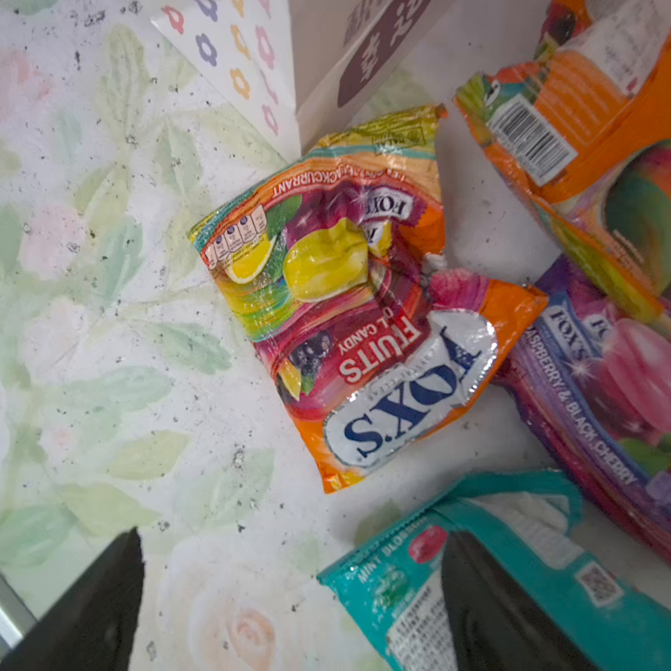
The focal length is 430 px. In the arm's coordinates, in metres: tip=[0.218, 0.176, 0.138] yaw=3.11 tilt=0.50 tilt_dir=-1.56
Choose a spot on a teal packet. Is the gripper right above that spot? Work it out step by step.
Teal packet: at (518, 510)
Going straight down, the gripper lands at: (294, 429)
Error right in the picture ~ 0.098 m
Error up in the picture ~ -0.028 m
Picture right, in the arm's axes = (cos(yaw), sin(yaw)) = (cos(3.11), sin(3.11)) = (-1.000, 0.032)
Picture up, in the arm's axes = (-sin(yaw), cos(yaw)) = (-0.032, -1.000)
Move = error right * picture right + error up * picture up = 0.098 * (-1.000, 0.032) + (-0.028) * (-0.032, -1.000) = (-0.097, 0.031) m
Goal = tip + move = (0.218, 0.176) + (-0.097, 0.031) = (0.121, 0.207) m
Distance to move = sqrt((-0.097)**2 + 0.031**2) = 0.102 m
Lined up (within 0.02 m)? 0.102 >= 0.02, so no
